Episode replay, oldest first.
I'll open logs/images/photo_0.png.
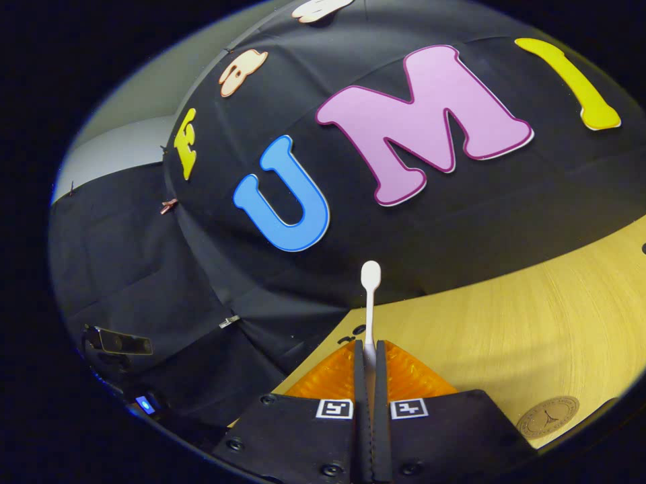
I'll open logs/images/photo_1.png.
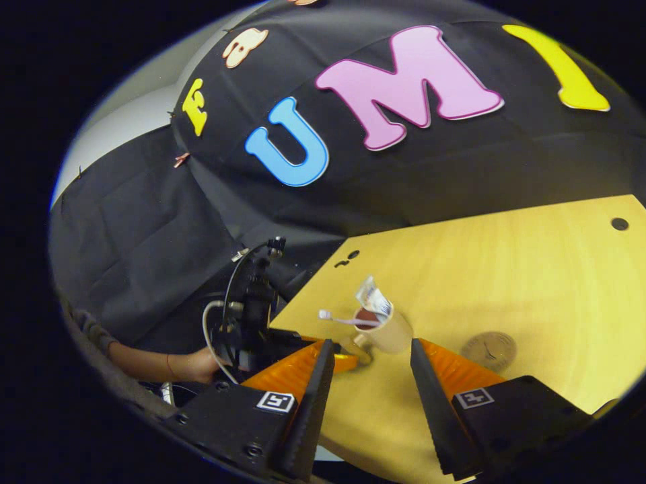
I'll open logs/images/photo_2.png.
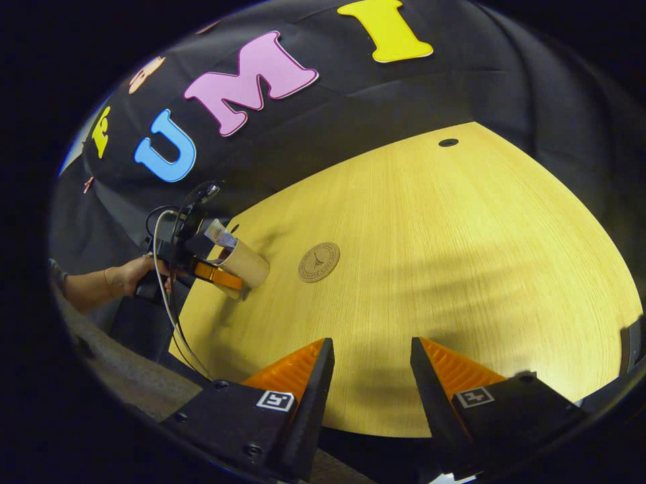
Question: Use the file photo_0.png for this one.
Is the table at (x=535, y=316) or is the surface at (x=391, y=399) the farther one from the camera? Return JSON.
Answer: {"value": "table at (x=535, y=316)"}

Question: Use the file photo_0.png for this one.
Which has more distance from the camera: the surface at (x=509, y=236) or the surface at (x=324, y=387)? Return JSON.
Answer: {"value": "surface at (x=509, y=236)"}

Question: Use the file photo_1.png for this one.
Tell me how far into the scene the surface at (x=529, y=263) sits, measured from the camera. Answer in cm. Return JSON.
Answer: {"value_cm": 28.3}

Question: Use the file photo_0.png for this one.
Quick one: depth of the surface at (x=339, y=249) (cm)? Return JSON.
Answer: {"value_cm": 60.5}

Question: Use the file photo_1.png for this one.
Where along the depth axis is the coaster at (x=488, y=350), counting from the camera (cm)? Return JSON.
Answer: {"value_cm": 21.8}

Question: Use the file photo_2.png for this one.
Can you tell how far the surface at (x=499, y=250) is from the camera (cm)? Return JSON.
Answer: {"value_cm": 19.9}

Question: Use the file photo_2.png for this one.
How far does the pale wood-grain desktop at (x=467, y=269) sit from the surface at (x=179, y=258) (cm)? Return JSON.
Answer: {"value_cm": 46.9}

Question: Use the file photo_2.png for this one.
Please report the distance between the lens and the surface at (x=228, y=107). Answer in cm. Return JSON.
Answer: {"value_cm": 50.0}

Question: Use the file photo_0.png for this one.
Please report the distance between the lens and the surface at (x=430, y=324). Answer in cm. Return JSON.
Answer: {"value_cm": 44.5}

